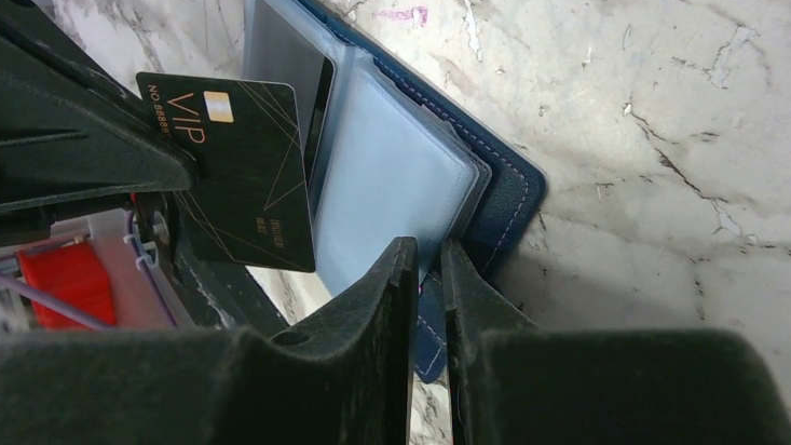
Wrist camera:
The arm sets a ruler down so it separates the black VIP credit card @ (229, 118) from the wallet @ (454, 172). Which side of the ruler is the wallet on in the image, left or right?
a. left
b. right
=> b. right
If a vertical line swept across the image from right to left, which would it hit last: the black VIP credit card @ (229, 118) or the wallet?
a. the black VIP credit card
b. the wallet
=> a. the black VIP credit card
